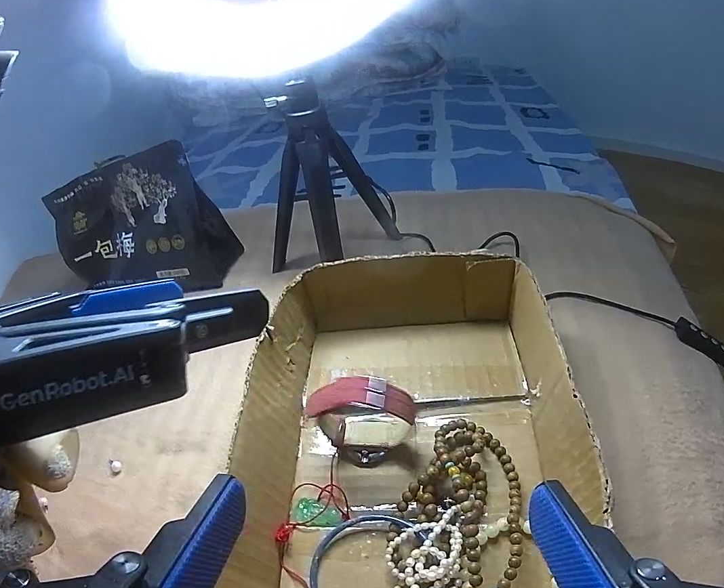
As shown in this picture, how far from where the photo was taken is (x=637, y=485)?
0.646 ft

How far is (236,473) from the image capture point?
191 mm

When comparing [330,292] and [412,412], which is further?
[330,292]

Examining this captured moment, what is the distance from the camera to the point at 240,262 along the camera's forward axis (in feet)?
1.489

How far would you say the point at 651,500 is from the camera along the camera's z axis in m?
0.187

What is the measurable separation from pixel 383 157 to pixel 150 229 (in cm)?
38.5

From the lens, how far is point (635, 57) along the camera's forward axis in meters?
1.129

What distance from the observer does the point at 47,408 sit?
73 millimetres

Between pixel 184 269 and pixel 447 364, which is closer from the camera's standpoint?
pixel 447 364

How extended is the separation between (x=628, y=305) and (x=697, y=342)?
73 mm

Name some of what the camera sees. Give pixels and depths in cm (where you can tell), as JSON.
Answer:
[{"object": "open cardboard box", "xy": [573, 397], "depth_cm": 19.1}, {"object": "black cable", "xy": [651, 317]}, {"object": "blue bangle", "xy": [367, 580]}, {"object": "red-strap watch", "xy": [363, 404], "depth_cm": 21.4}]

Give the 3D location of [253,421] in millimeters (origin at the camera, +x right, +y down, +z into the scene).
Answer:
(-62, 70, 223)

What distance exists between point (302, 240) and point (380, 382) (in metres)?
0.274

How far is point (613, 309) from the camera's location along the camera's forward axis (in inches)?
12.36

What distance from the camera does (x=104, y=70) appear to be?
764 millimetres

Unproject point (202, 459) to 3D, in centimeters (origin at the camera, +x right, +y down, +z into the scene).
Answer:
(-11.7, 11.5, 26.7)

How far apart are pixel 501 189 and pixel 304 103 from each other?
29.0cm

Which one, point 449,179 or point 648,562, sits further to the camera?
point 449,179
